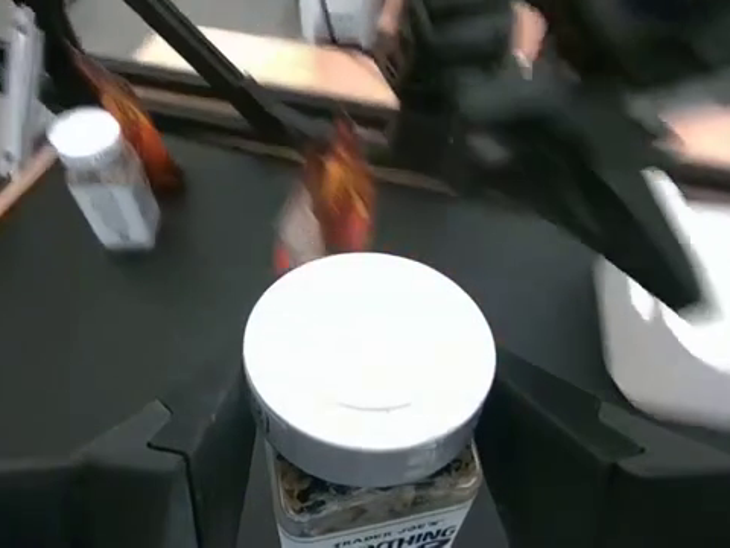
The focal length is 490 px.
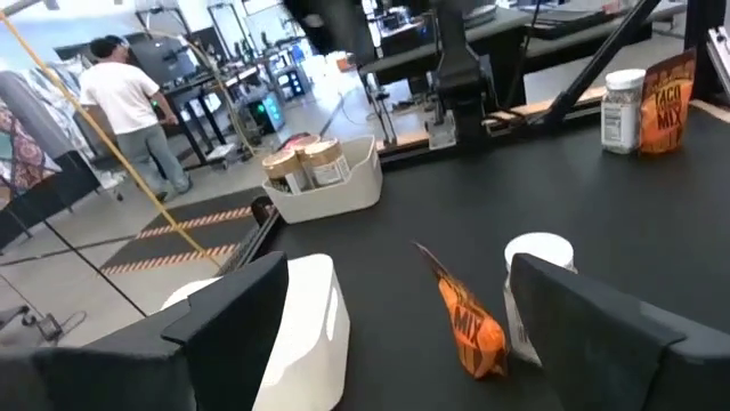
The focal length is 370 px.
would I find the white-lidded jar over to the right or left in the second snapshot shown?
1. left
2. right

2.

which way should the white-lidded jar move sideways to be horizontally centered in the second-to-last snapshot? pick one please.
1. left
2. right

2.

